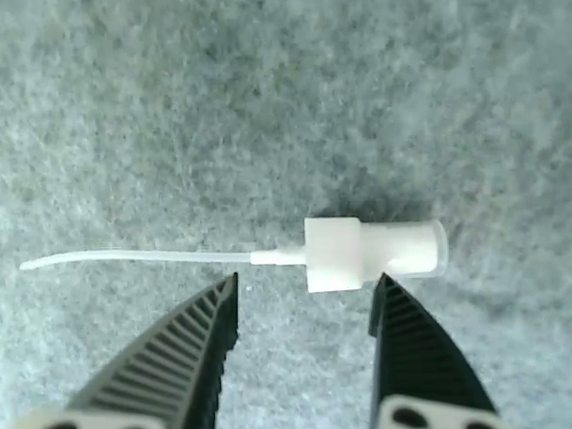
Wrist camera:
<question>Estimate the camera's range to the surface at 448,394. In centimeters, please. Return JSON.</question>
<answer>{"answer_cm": 8.0}</answer>
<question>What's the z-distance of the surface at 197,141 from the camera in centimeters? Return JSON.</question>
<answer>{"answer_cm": 13.1}</answer>
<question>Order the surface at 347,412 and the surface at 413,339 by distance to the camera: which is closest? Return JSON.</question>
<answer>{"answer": "surface at 413,339"}</answer>
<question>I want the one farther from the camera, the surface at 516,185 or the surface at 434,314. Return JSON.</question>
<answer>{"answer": "surface at 434,314"}</answer>
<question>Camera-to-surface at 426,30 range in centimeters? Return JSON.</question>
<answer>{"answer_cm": 11.4}</answer>
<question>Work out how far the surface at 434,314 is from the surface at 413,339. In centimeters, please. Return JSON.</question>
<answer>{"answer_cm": 5.6}</answer>
